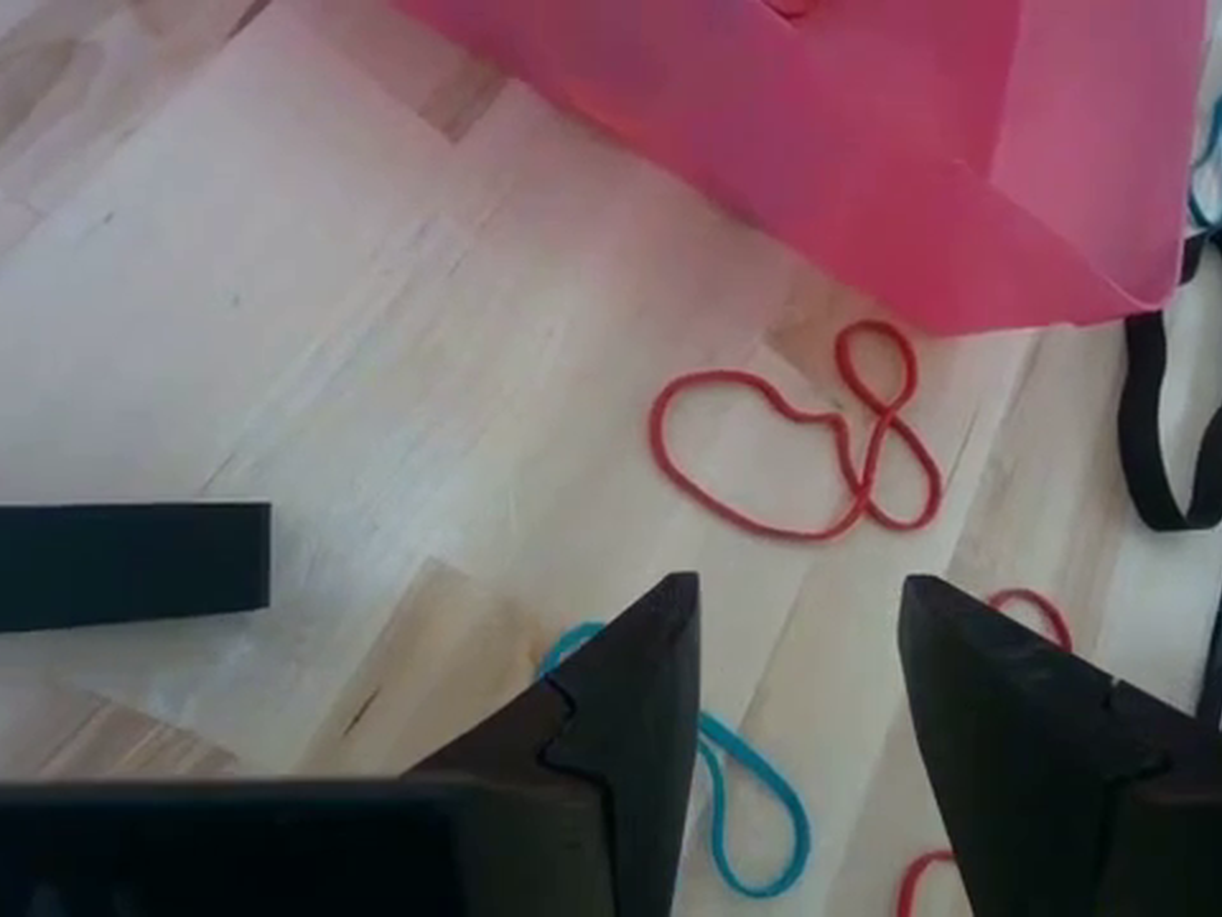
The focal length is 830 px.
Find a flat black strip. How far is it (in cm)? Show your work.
Pixel: (87, 561)
Opposite edges: (89, 506), (90, 626)
Size in pixels = √((90 - 89)² + (626 - 506)²) = 120 px
Physical size ≈ 1.9 cm
Depth = focal length × physical size / size in pixels = 830 × 1.9 / 120 = 13.1 cm
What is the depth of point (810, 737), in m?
0.217
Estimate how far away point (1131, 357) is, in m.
0.314
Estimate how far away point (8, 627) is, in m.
0.123
